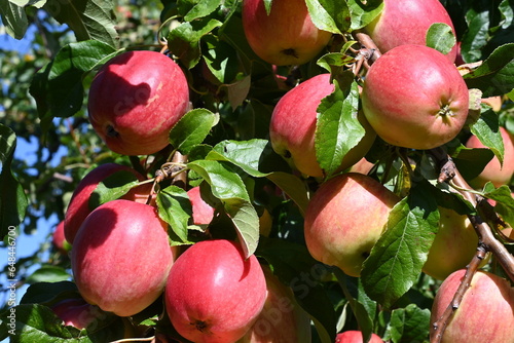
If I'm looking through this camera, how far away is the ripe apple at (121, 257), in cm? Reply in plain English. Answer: Roughly 61.4 centimeters from the viewpoint.
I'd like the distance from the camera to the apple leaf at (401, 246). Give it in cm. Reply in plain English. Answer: 59.8 centimeters.
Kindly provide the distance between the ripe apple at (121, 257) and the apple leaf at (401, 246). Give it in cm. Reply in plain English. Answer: Just about 17.8 centimeters.
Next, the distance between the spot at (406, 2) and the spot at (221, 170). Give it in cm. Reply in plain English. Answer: Roughly 17.3 centimeters in a straight line.
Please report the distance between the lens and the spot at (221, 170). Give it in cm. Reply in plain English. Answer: About 61.9 centimeters from the camera.
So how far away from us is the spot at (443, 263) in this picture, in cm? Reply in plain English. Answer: Maybe 64.8 centimeters.
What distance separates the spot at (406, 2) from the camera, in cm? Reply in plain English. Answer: Somewhere near 65.4 centimeters.
